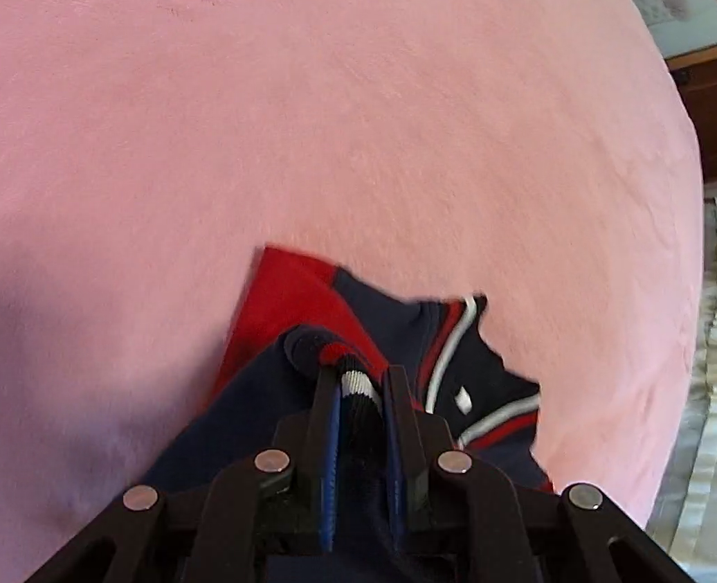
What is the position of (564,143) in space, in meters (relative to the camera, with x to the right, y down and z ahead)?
(0.202, -0.142, 0.363)

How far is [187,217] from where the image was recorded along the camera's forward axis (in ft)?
0.54

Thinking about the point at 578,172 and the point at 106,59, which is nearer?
the point at 106,59

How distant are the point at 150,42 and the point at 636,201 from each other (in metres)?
0.59

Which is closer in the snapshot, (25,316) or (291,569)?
(25,316)

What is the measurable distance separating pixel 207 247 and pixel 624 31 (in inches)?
37.08

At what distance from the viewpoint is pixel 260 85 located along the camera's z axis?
18.5 cm

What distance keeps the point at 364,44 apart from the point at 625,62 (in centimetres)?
66.7

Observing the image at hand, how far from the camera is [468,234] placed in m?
0.26

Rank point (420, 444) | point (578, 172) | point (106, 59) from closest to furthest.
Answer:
1. point (420, 444)
2. point (106, 59)
3. point (578, 172)

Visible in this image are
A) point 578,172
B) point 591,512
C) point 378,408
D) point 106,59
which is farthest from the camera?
point 578,172

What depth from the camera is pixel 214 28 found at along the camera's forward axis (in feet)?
0.56

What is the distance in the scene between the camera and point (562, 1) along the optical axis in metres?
0.44

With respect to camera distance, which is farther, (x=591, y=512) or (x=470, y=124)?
(x=470, y=124)

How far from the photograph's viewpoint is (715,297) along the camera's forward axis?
1083 mm

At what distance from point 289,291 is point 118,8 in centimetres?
15.7

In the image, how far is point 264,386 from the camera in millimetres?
151

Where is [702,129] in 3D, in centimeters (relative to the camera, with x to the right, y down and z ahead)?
(209.0, -94.5, 180.3)

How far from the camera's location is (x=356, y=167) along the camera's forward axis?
215mm

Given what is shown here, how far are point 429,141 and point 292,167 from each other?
99mm

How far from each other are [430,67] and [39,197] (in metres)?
0.24

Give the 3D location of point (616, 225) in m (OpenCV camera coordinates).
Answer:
(0.301, -0.074, 0.428)

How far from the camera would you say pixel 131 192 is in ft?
0.49
